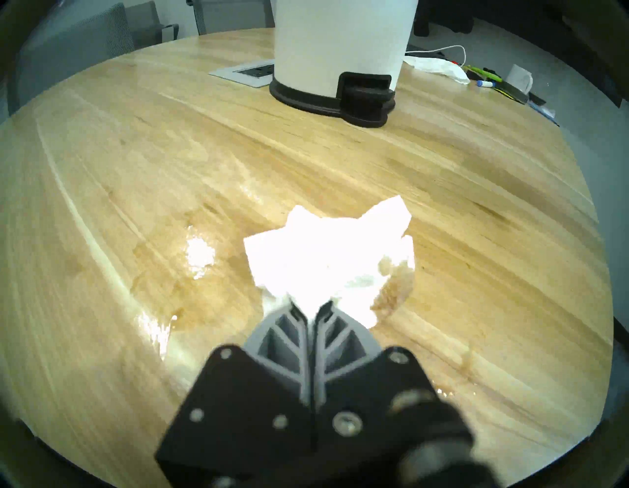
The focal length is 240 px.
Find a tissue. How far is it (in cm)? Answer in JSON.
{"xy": [357, 263], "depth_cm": 11.4}
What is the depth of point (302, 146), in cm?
22.4
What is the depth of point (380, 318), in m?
0.120
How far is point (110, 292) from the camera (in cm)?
11.4
